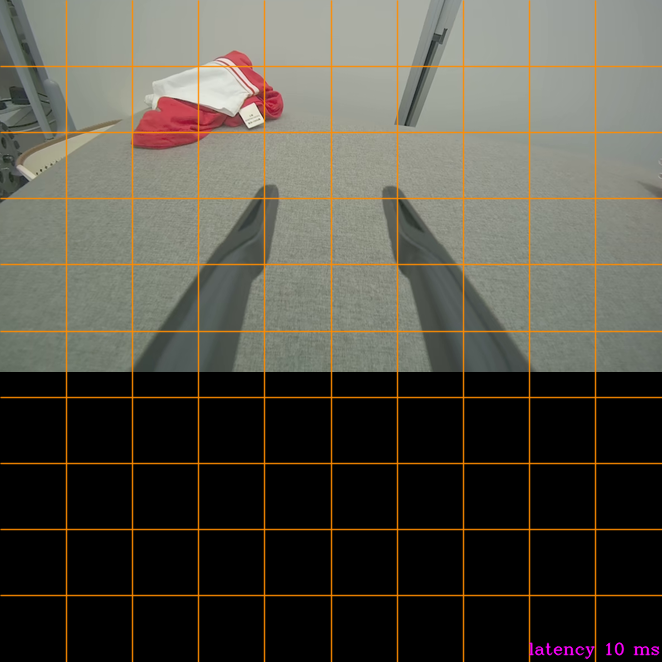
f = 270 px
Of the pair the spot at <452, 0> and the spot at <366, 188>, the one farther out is the spot at <452, 0>.
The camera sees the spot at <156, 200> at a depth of 249 mm.
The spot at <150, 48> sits 678 mm from the camera.
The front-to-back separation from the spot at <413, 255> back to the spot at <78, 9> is 553 mm.
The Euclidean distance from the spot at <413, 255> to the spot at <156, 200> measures 251 mm.
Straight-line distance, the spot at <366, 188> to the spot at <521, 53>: 650 mm.
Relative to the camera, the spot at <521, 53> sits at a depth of 635 mm.
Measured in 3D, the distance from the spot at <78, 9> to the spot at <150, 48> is 184 mm.
